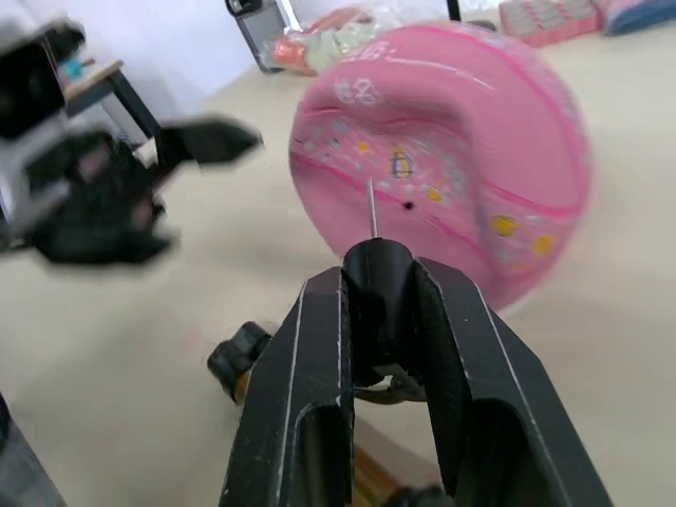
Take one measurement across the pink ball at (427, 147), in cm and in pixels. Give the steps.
True size ~ 17.3 cm
Edge pixels: (299, 104), (586, 201)
Size in pixels = sqrt((586 - 299)**2 + (201 - 104)**2) = 303 px
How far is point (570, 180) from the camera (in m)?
0.188
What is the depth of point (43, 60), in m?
0.198
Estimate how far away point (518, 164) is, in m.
0.185
